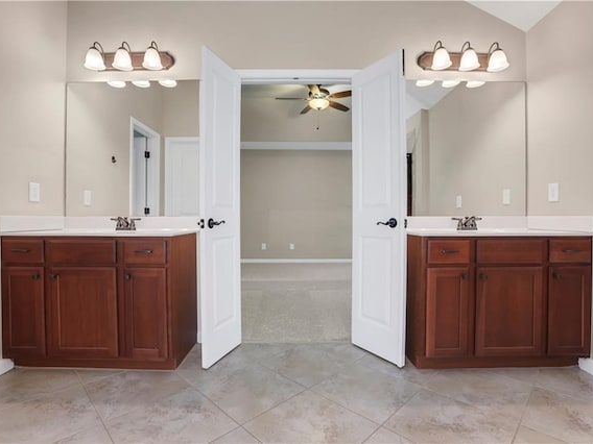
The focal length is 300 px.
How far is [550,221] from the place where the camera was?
7.25ft

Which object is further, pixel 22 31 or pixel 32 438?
pixel 22 31

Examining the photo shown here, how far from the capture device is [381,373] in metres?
1.90

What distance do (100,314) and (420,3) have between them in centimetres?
324

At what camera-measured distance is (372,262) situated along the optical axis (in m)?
2.21

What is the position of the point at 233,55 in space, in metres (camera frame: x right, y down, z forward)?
(-0.51, -1.34, 2.44)

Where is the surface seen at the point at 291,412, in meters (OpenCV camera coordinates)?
(-0.02, 0.95, 1.51)

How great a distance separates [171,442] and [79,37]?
9.59 feet

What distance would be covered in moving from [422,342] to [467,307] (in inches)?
14.1

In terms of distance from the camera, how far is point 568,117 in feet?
6.90

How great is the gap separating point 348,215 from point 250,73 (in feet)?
14.4

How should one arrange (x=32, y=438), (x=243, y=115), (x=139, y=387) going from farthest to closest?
(x=243, y=115) > (x=139, y=387) > (x=32, y=438)

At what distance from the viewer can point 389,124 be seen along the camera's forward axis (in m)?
2.03

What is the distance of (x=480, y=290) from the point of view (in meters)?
1.94

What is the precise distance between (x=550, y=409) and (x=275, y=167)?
556 centimetres

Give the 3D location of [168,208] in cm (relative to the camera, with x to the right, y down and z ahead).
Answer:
(-105, -11, 248)

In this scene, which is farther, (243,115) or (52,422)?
(243,115)

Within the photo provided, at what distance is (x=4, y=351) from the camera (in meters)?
1.91

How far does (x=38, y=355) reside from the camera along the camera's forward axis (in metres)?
1.93

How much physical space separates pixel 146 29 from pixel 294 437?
2948mm

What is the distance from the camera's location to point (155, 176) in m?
2.53

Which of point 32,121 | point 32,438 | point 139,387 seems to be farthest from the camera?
point 32,121

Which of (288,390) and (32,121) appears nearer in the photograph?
(288,390)
